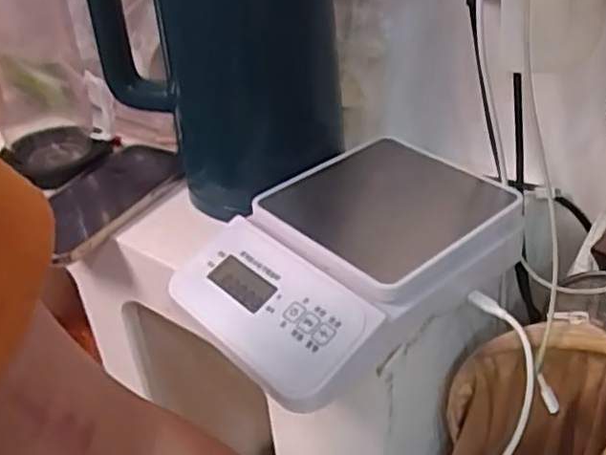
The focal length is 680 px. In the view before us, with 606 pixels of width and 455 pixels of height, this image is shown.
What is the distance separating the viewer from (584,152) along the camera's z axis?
21.51 inches

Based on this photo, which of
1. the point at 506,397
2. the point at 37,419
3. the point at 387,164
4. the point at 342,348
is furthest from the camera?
the point at 387,164

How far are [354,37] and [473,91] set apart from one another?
11.9 centimetres

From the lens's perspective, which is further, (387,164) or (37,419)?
(387,164)

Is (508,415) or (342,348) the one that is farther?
(508,415)

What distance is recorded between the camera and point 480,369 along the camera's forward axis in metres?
0.500

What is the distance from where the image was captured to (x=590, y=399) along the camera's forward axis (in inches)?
17.61

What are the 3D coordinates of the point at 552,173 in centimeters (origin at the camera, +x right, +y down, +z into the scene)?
(22.1, -4.8, 57.7)

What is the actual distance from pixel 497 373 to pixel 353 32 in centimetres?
32.0

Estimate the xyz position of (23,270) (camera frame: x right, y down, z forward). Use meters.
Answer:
(-0.101, 0.015, 0.267)

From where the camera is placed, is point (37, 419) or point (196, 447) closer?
point (37, 419)

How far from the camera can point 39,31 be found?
660 millimetres

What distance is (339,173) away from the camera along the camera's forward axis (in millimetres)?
543

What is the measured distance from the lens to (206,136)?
625 millimetres

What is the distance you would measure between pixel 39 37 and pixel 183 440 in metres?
0.432

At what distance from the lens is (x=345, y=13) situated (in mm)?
590

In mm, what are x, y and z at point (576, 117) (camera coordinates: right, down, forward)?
(217, -87, 513)

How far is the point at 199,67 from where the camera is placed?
564 millimetres

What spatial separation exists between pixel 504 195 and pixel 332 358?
7.48 inches

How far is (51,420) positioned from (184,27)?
0.324 metres

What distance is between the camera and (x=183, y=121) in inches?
24.47

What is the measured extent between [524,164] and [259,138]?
232mm

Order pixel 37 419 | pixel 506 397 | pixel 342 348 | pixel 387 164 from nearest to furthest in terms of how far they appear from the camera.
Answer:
1. pixel 37 419
2. pixel 342 348
3. pixel 506 397
4. pixel 387 164
